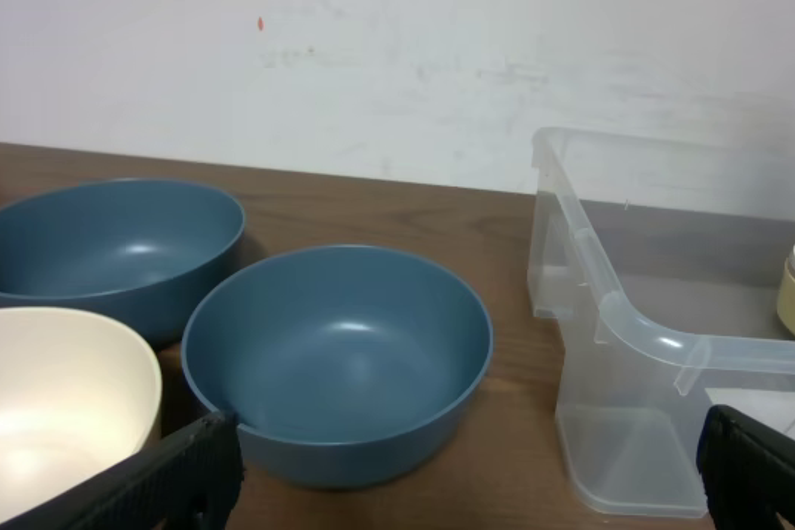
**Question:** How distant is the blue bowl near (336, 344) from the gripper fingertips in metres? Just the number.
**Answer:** 0.264

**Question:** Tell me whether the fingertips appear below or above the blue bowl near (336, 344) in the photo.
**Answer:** below

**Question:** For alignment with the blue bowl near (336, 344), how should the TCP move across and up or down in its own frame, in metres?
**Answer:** left 0.089; down 0.129

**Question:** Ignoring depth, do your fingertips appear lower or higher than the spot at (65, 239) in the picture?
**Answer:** lower

